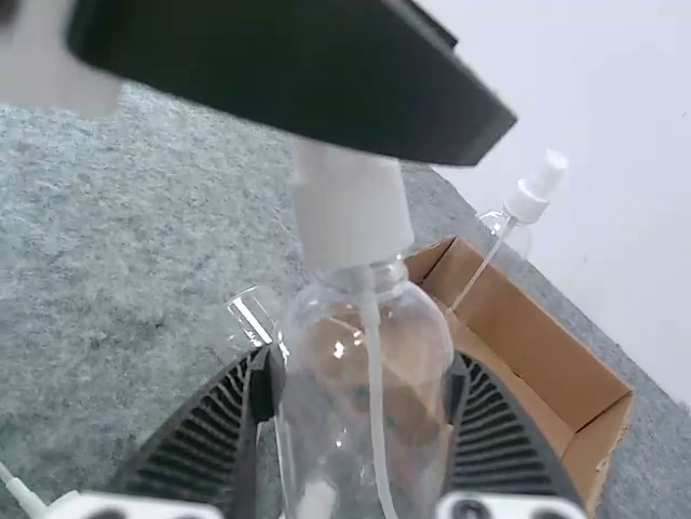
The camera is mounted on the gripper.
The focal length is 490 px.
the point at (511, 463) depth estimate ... 0.085 metres
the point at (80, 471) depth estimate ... 0.192 metres
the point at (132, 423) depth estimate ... 0.214 metres
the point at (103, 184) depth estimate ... 0.313 metres
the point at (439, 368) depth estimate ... 0.111 metres
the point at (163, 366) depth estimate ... 0.240 metres
